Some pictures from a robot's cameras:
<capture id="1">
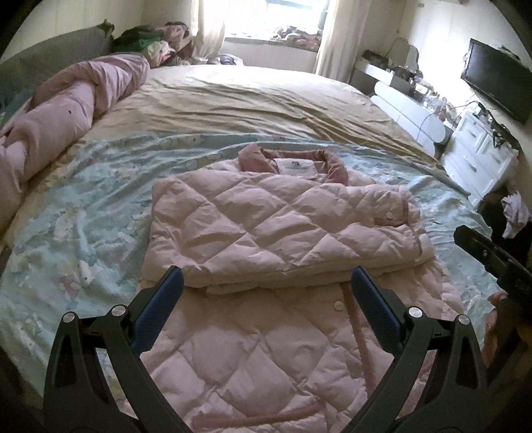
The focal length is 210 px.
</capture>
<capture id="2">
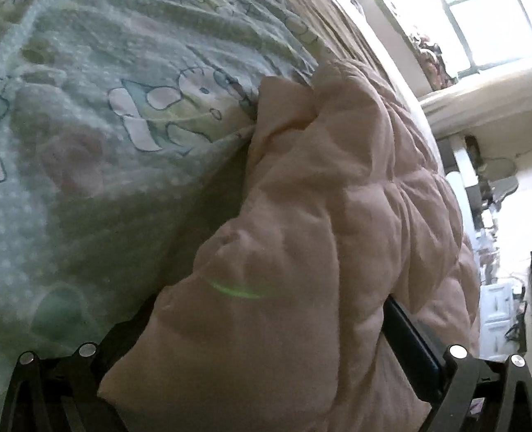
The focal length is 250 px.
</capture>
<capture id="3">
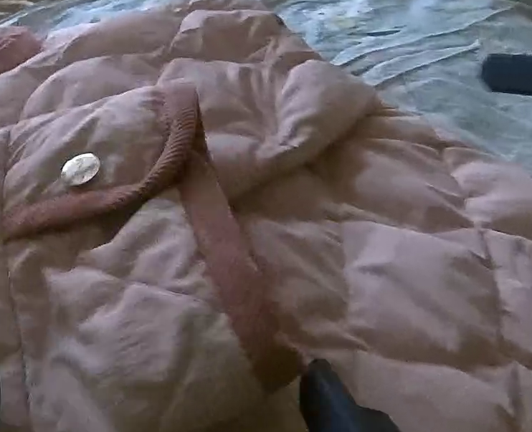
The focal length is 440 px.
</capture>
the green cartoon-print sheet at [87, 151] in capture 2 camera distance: 91 millimetres
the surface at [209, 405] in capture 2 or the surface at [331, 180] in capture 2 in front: the surface at [209, 405] in capture 2
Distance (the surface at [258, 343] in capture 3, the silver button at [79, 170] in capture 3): 98 millimetres
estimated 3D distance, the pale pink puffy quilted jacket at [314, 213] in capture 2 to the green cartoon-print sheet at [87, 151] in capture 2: 101 millimetres
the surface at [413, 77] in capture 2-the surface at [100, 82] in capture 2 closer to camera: the surface at [100, 82] in capture 2
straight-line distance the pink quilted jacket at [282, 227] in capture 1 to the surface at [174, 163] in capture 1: 315 millimetres
